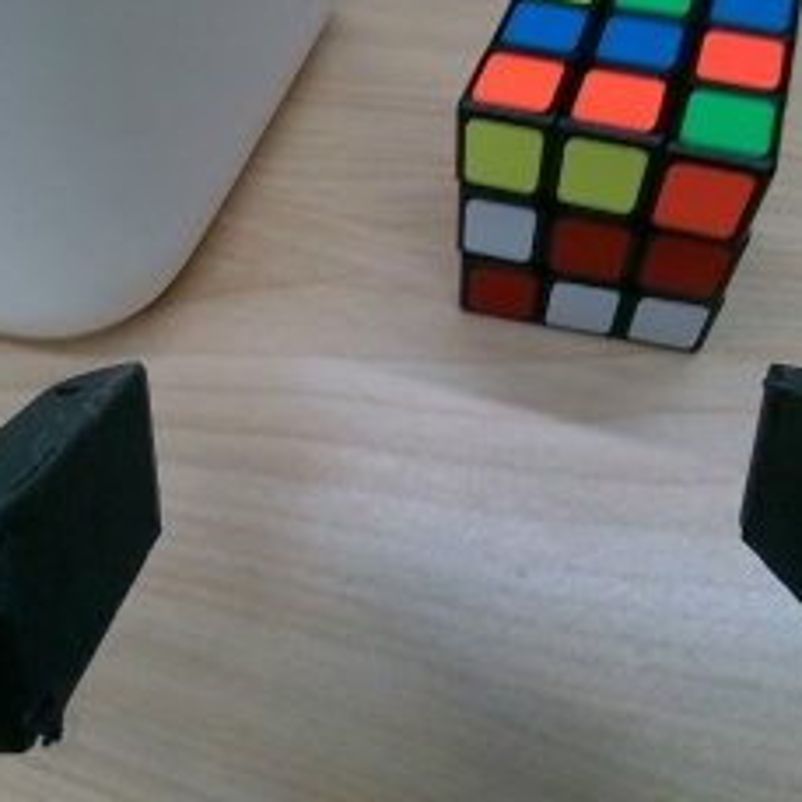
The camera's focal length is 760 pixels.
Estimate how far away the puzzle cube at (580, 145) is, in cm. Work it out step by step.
Actual span ≈ 5.4 cm
Opposite edges: (459, 127), (771, 174)
Span in pixels = √((771 - 459)² + (174 - 127)²) = 316 px
Distance = focal length · actual span / span in pixels = 760 · 5.4 / 316 = 13.0 cm
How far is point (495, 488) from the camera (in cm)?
15.8
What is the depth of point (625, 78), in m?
0.139
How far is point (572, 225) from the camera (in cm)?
15.1
